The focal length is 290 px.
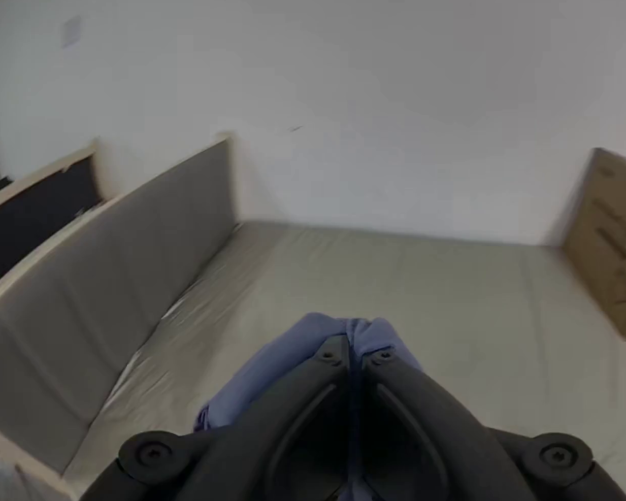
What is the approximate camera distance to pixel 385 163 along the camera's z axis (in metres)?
1.023

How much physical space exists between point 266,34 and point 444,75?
66.5 centimetres

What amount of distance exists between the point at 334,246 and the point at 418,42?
805 mm

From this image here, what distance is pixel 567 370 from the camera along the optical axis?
532 millimetres

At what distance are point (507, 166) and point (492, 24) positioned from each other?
21.45 inches

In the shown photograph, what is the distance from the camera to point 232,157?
113.0cm

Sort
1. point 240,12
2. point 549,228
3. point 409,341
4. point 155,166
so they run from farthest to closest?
point 155,166, point 549,228, point 240,12, point 409,341

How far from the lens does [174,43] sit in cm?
93.1

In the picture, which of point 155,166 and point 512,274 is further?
point 155,166

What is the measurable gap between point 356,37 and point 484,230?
0.922 meters

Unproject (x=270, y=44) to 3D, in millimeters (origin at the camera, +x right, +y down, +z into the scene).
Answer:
(-183, -741, 870)

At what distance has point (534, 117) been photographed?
0.760 m

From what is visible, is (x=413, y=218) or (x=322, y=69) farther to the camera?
(x=413, y=218)

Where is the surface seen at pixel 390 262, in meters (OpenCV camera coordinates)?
(0.272, 0.046, 1.000)

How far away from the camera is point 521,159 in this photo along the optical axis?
865 mm

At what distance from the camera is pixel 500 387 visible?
1.806 ft

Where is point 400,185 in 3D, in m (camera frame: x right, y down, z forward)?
(0.337, -0.249, 1.055)

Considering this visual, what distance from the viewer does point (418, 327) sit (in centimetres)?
74.8

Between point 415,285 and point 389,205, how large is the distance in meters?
0.372

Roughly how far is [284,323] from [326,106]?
0.749m

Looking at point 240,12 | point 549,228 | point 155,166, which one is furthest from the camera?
point 155,166

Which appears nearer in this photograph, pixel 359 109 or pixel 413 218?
pixel 359 109

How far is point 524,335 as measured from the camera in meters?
0.664
